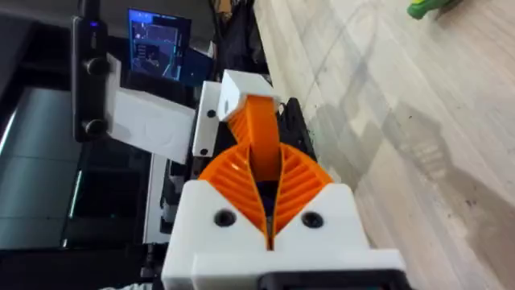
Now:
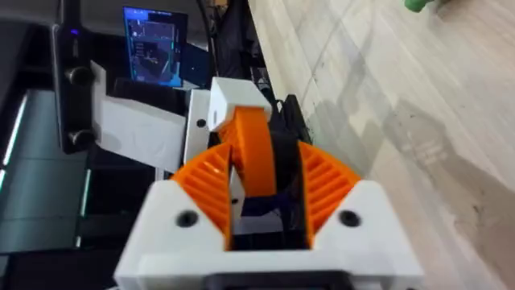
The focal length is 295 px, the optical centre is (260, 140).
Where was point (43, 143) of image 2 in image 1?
[37, 141]
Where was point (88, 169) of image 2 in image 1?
[80, 170]
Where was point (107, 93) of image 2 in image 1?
[121, 84]
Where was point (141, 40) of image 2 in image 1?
[143, 43]
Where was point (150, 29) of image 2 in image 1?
[153, 32]
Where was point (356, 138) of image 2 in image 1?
[356, 138]
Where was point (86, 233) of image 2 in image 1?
[73, 234]
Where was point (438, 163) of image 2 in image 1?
[434, 161]
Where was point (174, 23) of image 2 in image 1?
[177, 28]
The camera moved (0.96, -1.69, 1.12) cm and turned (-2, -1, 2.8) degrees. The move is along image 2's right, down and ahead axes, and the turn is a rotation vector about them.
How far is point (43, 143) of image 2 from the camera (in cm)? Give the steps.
Same point in image 1: (37, 141)
Lens distortion: small
With the camera's turn undone = (37, 141) rotated by (2, 1, -2.8) degrees = (45, 141)
Disparity in x = 45 - 43 = 2 px, too small to triangulate
Depth ≈ 361.3 cm
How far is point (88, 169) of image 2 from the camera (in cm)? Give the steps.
Same point in image 1: (80, 170)
Lens distortion: small
With the camera's turn undone = (80, 170) rotated by (2, 1, -2.8) degrees = (89, 168)
Disparity in x = 89 - 88 = 1 px, too small to triangulate
Depth ≈ 363.4 cm
